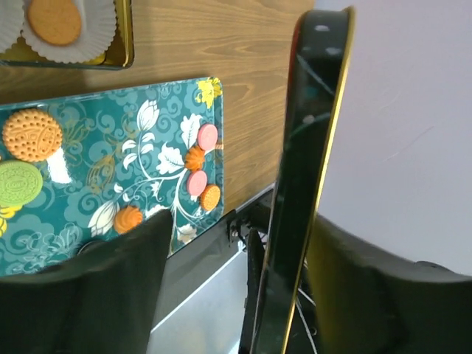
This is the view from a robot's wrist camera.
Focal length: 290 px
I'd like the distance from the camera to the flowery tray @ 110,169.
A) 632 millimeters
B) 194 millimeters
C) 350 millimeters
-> C) 350 millimeters
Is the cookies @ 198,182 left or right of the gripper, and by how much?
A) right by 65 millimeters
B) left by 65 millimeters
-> B) left by 65 millimeters
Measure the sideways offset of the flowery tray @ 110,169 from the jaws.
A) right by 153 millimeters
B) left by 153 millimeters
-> B) left by 153 millimeters
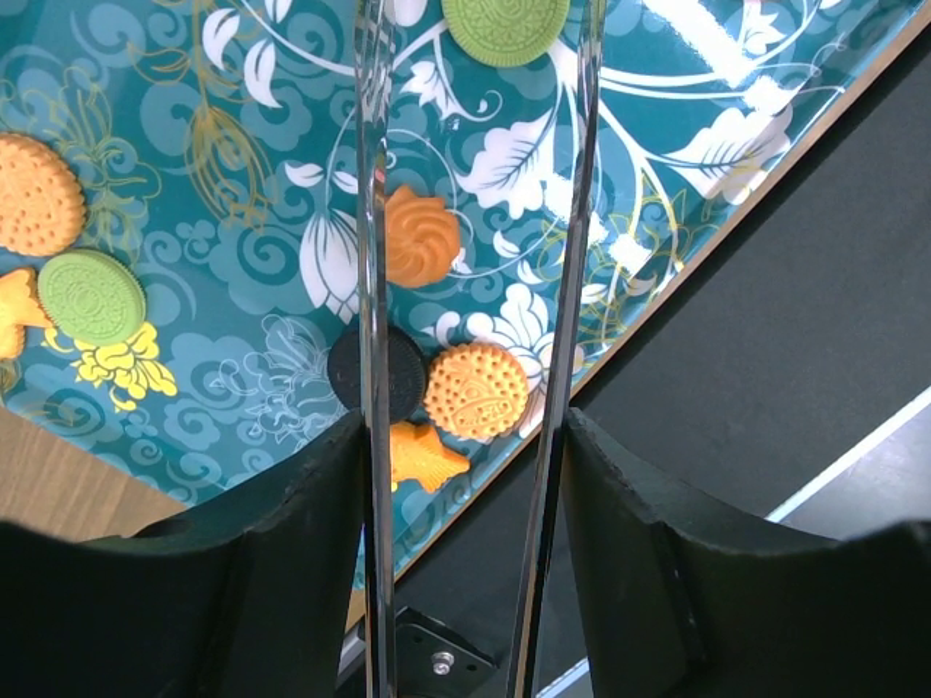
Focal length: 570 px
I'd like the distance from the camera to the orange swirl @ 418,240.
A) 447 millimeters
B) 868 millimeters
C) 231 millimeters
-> C) 231 millimeters
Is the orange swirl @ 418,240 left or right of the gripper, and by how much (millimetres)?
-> left by 19 millimeters
